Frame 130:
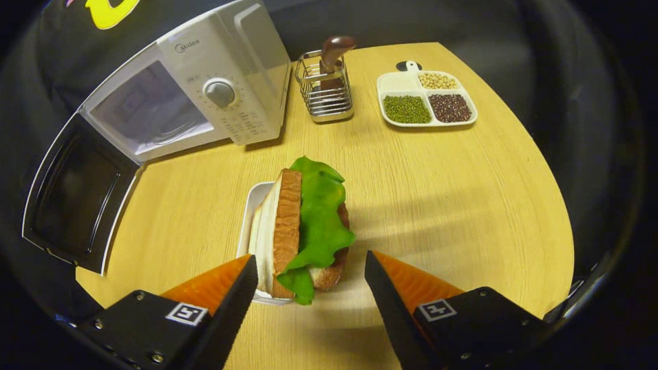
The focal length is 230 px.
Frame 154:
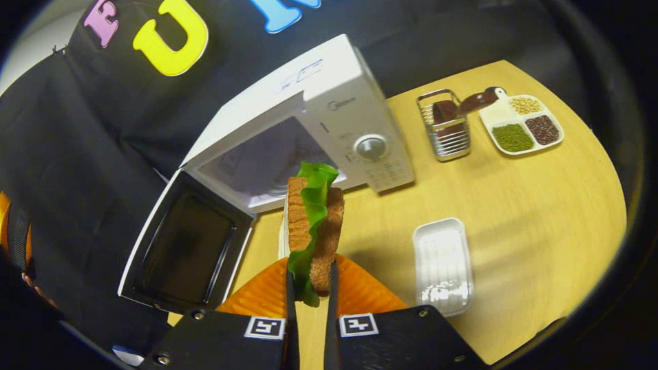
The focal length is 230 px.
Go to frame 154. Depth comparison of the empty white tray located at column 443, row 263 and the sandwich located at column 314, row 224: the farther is the empty white tray.
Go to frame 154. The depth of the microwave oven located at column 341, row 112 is two hundred seventy-three millimetres.
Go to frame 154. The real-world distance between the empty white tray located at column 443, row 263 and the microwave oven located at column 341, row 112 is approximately two hundred eighty-nine millimetres.
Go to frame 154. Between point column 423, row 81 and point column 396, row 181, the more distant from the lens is point column 423, row 81.
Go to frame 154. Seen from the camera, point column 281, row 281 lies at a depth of one hundred six millimetres.
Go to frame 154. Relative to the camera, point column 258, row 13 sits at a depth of three hundred ninety-six millimetres.
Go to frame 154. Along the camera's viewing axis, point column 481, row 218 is two hundred ninety-one millimetres out.
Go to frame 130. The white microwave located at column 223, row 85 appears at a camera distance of two hundred thirty-two millimetres.
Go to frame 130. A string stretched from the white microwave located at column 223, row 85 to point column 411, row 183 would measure two hundred eighty-five millimetres.
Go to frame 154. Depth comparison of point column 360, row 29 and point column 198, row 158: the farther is point column 360, row 29.
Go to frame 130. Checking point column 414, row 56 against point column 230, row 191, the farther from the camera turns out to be point column 414, row 56.
